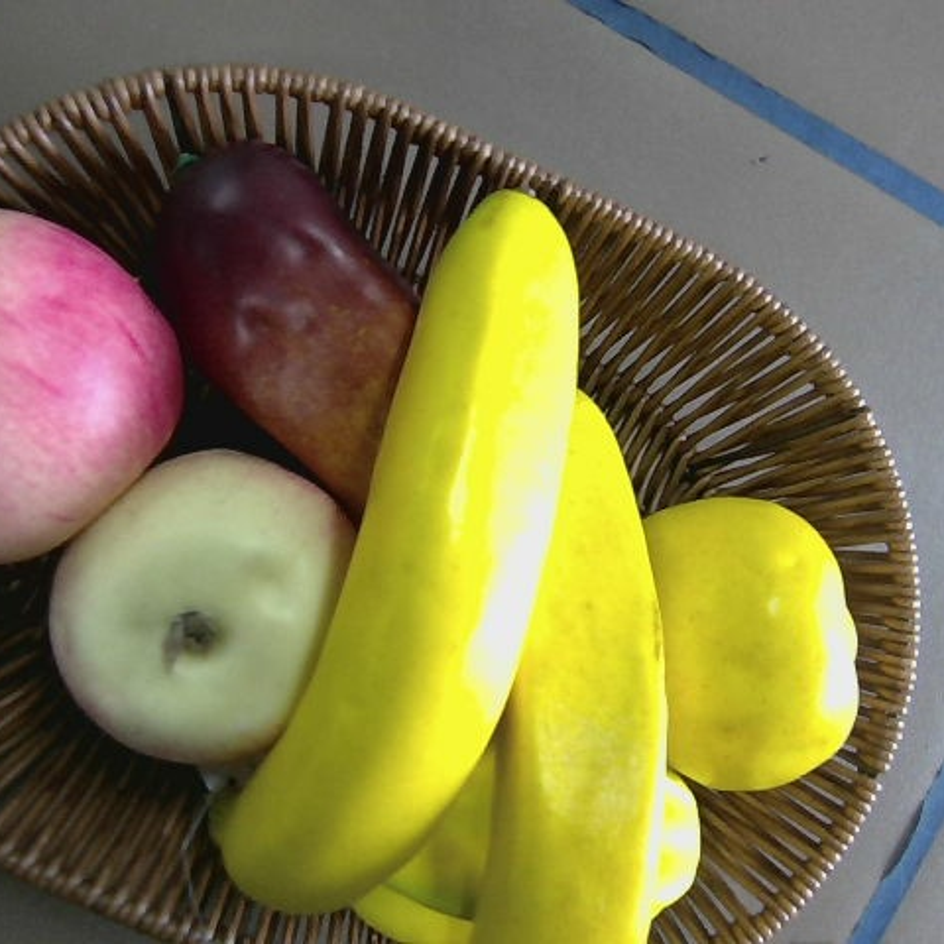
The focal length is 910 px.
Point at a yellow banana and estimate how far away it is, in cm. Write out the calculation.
Pixel: (394, 718)
Edge pixels: (359, 534), (532, 604)
Span in pixels = √((532 - 359)² + (604 - 534)²) = 187 px
Physical span ≈ 4.0 cm
Distance from the camera = focal length · physical span / span in pixels = 910 · 4.0 / 187 = 19.5 cm
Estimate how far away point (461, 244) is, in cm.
21.9
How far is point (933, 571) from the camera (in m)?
0.306
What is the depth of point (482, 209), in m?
0.224
